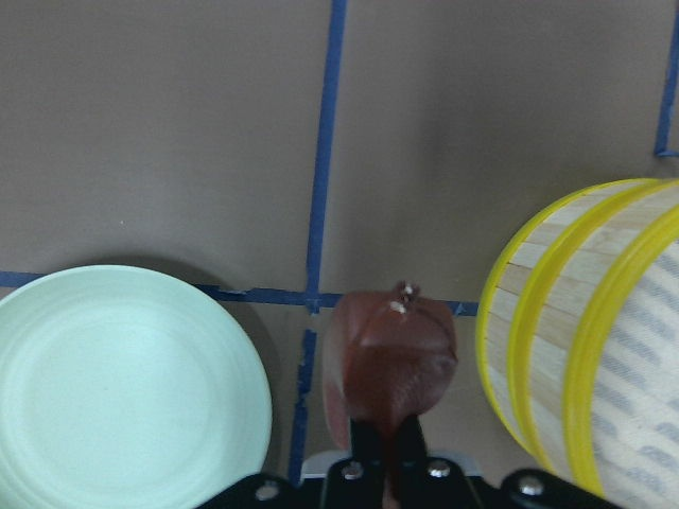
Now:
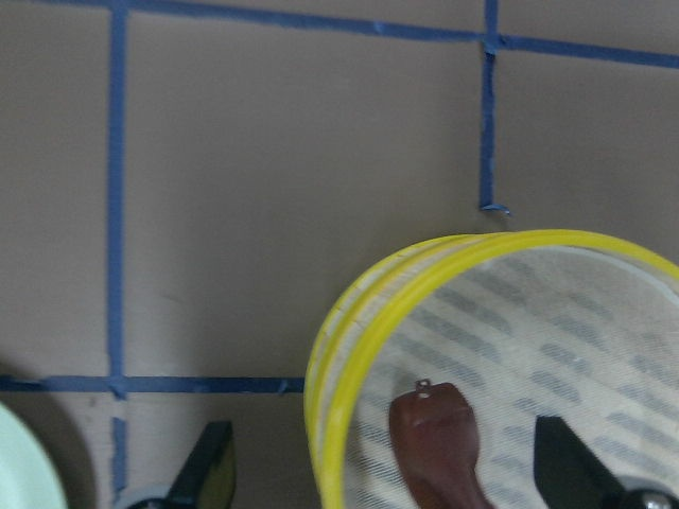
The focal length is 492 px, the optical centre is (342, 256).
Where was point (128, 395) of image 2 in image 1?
[321, 309]
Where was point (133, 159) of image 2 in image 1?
[337, 86]
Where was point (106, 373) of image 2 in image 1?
[303, 289]
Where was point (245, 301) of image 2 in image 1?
[431, 230]
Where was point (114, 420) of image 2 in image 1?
[306, 331]
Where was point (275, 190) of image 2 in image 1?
[467, 125]
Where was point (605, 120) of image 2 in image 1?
out of view
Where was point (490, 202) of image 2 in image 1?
[665, 148]
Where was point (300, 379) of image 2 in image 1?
[474, 303]
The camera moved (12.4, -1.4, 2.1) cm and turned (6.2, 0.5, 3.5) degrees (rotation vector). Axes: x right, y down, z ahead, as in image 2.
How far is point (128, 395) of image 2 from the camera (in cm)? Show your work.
Match in image 1: (321, 309)
Lens distortion: small
With the camera's turn undone = (321, 309) rotated by (-6.2, -0.5, -3.5) degrees = (321, 365)
Parallax in x = 321 - 128 = 193 px
Pixels from centre = 321 - 342 = -21 px
Depth = (focal length · move right - pixels from centre · move ahead) / parallax = (492 · 12.4 - (-21) · 2.1) / 193 = (6100.8 - (-44.1)) / 193 = 6144.9 / 193 = 31.8 cm
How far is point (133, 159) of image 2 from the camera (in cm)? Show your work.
Match in image 1: (337, 86)
Lens distortion: small
With the camera's turn undone = (337, 86) rotated by (-6.2, -0.5, -3.5) degrees = (324, 144)
Parallax in x = 324 - 133 = 191 px
Pixels from centre = 324 - 342 = -18 px
Depth = (focal length · move right - pixels from centre · move ahead) / parallax = (492 · 12.4 - (-18) · 2.1) / 191 = (6100.8 - (-37.8)) / 191 = 6138.6 / 191 = 32.1 cm
